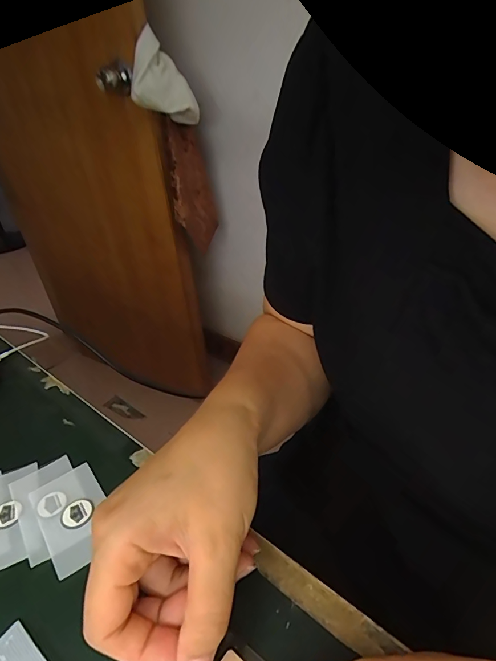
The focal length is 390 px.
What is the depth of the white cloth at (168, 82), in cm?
86.8
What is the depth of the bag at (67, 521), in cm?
25.3
